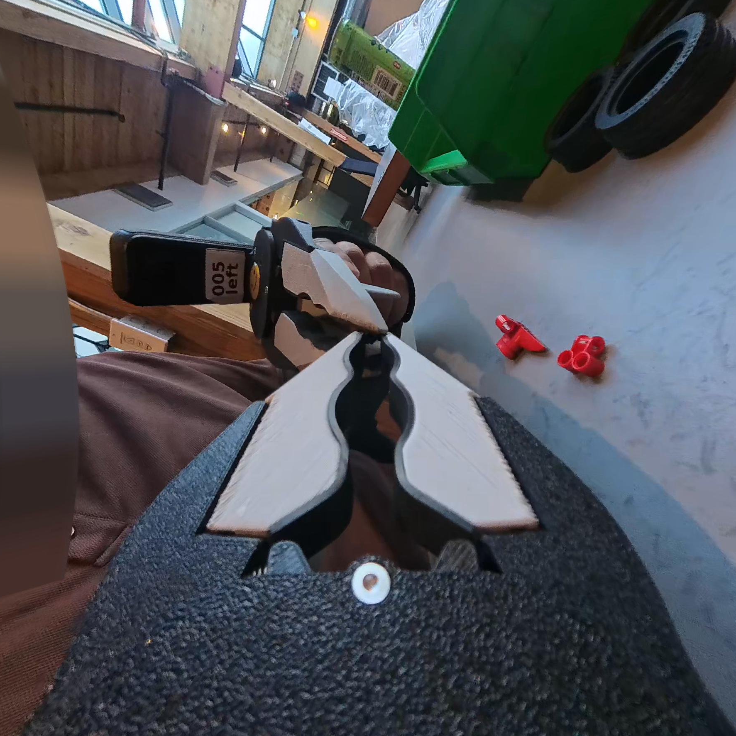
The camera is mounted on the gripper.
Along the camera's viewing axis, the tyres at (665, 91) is 13 cm out.
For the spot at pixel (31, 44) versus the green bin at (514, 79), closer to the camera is the green bin at (514, 79).
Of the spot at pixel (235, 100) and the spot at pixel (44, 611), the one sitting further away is the spot at pixel (235, 100).
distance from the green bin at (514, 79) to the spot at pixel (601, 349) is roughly 18 cm
